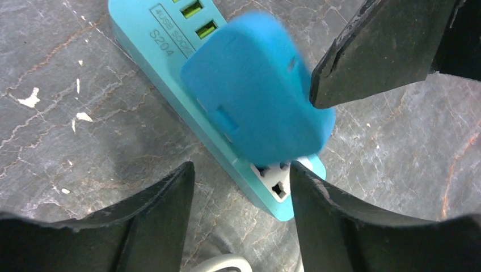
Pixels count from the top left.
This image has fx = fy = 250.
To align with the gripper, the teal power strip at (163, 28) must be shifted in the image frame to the right.
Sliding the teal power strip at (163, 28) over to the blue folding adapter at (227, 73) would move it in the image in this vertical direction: down.
